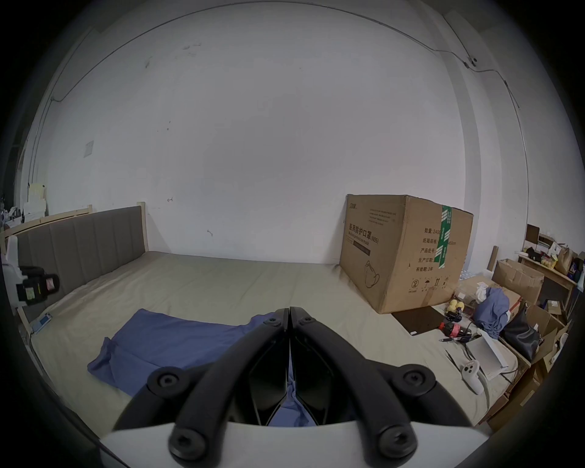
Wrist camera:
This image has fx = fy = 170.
**Question:** Depth-wise, pixel (412,235) or pixel (347,228): which comes first?
**Answer:** Pixel (412,235) is in front.

**Question:** please estimate depth for pixel (254,306)
Give it in cm.
**Answer:** It's about 64.1 centimeters away.

**Question:** From the camera, how far is pixel (339,154) (cm)?
**Answer:** I'd say 105.8 centimeters.

**Question:** Please identify which of pixel (244,283) and pixel (249,167) is nearest the camera.
**Answer:** Pixel (244,283) is closer to the camera.

